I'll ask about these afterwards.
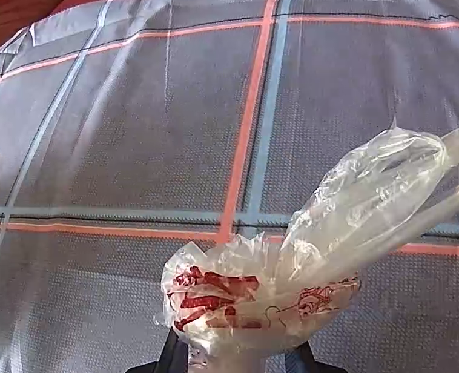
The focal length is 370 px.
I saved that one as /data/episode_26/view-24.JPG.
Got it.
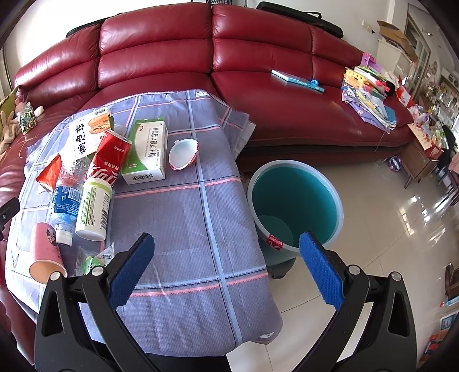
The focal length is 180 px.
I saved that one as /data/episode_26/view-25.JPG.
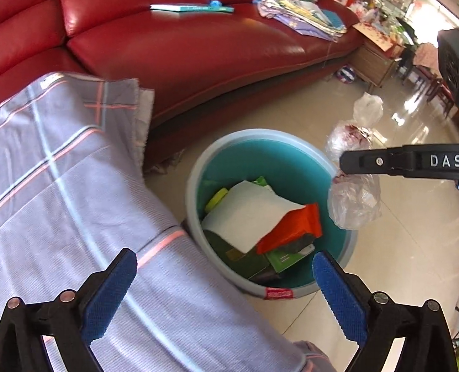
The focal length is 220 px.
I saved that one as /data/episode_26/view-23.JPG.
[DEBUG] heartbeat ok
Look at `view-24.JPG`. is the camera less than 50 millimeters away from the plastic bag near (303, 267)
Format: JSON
{"value": false}
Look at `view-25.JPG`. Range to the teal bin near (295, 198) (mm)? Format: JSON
{"value_mm": 484}
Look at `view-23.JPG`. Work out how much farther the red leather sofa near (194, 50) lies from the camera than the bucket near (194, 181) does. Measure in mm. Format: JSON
{"value_mm": 222}
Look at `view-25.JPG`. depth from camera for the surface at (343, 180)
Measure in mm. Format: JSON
{"value_mm": 994}
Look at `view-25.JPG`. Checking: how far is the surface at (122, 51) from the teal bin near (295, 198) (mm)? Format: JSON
{"value_mm": 1185}
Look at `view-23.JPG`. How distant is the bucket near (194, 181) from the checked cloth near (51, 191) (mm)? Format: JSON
{"value_mm": 161}
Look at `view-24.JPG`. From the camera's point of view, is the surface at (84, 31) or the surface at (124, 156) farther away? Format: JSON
{"value": "surface at (84, 31)"}
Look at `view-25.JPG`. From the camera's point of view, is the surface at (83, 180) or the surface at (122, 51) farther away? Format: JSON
{"value": "surface at (122, 51)"}
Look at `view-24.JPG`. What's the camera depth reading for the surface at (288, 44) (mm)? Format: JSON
{"value_mm": 234}
